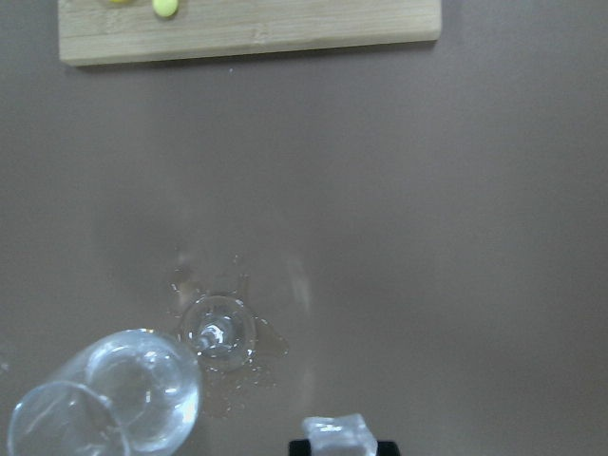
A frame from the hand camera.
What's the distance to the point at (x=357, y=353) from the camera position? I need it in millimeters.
about 371 millimeters
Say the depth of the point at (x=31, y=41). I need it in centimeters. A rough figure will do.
about 41 centimeters
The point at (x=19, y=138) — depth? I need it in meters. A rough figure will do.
about 0.42 meters
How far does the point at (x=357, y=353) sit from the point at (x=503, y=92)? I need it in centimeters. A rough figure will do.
about 24 centimeters
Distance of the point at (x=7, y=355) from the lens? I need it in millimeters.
about 428 millimeters
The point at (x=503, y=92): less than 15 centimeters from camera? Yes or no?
no
